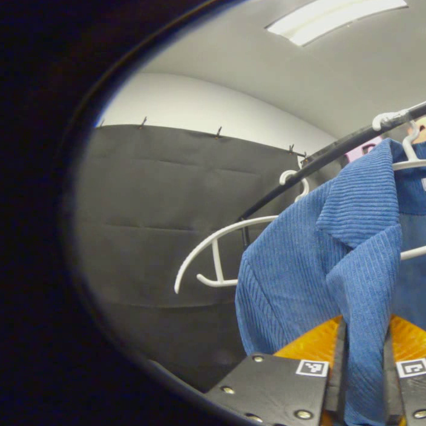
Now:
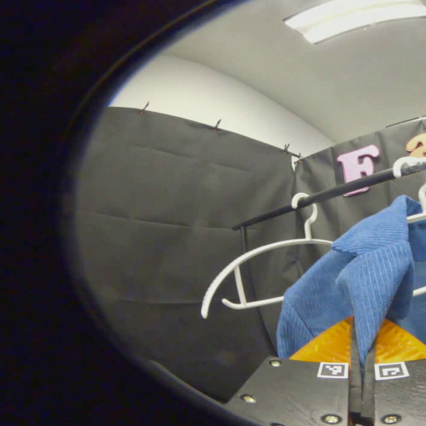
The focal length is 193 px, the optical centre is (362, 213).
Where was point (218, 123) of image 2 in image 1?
[219, 131]
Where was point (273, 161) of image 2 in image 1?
[280, 163]
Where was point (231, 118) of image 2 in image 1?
[233, 125]
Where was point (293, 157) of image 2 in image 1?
[299, 157]
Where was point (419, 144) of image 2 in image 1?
[421, 128]
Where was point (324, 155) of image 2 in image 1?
[329, 151]
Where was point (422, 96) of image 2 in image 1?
[420, 85]
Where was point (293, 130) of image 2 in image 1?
[298, 132]
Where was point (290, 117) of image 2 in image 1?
[292, 120]
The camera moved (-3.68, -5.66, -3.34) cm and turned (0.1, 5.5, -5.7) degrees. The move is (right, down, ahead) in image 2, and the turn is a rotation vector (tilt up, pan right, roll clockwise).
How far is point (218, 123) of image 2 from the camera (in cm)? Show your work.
Match in image 1: (219, 131)
Lens distortion: too large to triangulate
Depth ≈ 89.3 cm
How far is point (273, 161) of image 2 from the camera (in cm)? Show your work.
Match in image 1: (280, 163)
Lens distortion: too large to triangulate
Depth ≈ 126.3 cm
